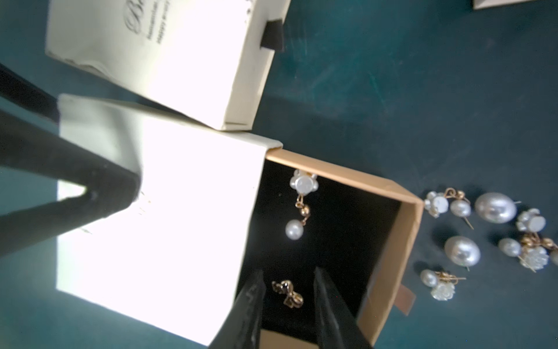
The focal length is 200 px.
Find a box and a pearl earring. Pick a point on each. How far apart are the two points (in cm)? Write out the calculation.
Box: pixel (181, 51), depth ≈ 7.5 cm
Pearl earring: pixel (442, 281), depth ≈ 10.8 cm
Difference across the image ≈ 16.3 cm
Depth difference = 10.8 − 7.5 = 3.3 cm
Distance = √(difference across the image² + depth difference²) = √(16.3² + 3.3²) = 16.6 cm
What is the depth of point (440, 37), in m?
0.093
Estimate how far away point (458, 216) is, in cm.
10.4
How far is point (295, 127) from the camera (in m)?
0.107
